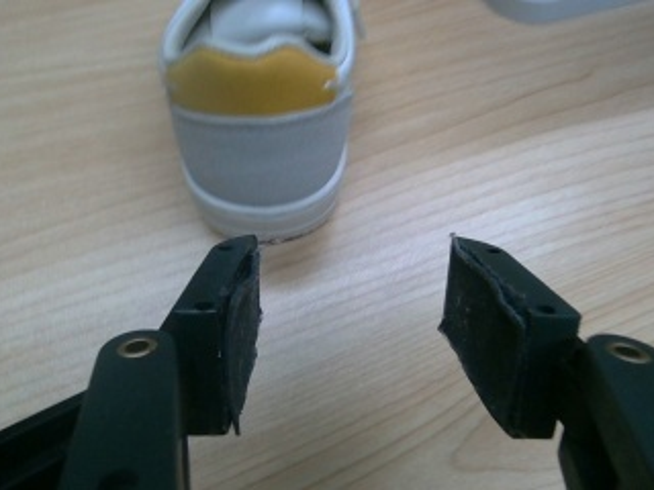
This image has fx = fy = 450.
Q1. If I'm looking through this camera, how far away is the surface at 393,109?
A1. Depth: 20.4cm.

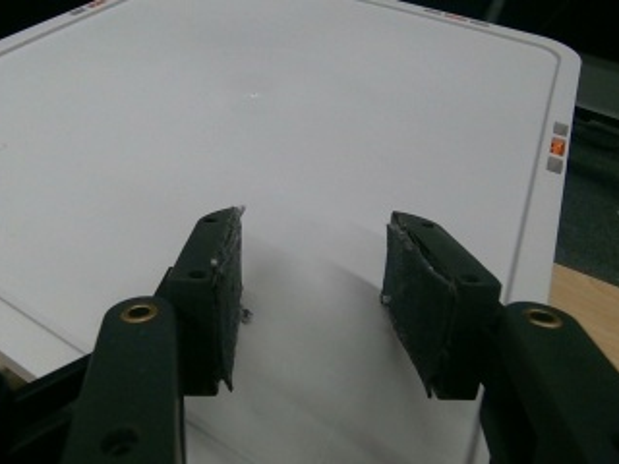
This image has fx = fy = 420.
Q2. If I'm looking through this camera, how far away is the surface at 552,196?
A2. Depth: 14.3cm.

